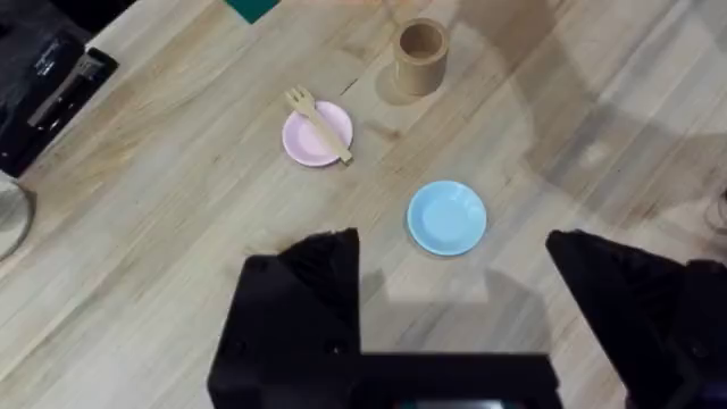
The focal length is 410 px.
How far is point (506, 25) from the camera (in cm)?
49.4
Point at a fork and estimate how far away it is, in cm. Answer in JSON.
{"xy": [299, 97], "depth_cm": 46.9}
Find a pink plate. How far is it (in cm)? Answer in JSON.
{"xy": [307, 148], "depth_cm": 46.6}
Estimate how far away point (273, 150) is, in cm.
47.2
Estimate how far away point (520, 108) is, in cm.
46.1
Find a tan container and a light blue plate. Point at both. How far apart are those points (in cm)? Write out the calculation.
Tan container: at (423, 39), depth ≈ 45.1 cm
Light blue plate: at (448, 211), depth ≈ 43.0 cm
Difference in the image plane ≈ 18.9 cm
Depth difference = 45.1 − 43.0 = 2.1 cm
Distance = √(difference in the image plane² + depth difference²) = √(18.9² + 2.1²) = 19.0 cm
